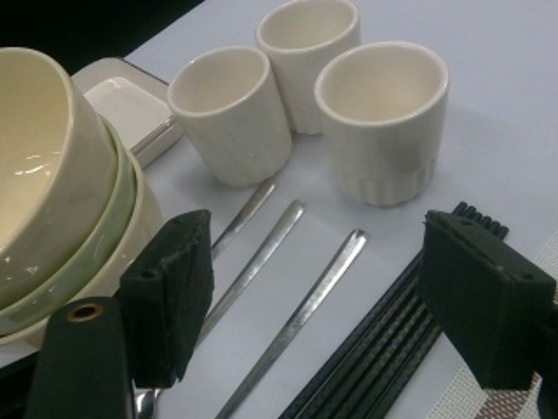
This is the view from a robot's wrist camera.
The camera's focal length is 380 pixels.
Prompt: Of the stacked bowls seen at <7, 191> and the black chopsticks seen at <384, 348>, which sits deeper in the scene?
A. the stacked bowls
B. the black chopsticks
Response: A. the stacked bowls

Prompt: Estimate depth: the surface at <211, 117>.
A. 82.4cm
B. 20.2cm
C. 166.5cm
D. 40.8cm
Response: B. 20.2cm

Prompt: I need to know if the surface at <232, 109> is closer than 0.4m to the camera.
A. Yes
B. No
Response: A. Yes

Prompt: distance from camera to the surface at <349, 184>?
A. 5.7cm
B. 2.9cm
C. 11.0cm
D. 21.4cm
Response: D. 21.4cm

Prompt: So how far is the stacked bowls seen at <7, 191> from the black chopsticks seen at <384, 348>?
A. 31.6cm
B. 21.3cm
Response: B. 21.3cm

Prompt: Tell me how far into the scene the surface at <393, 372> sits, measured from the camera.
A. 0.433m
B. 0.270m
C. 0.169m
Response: C. 0.169m

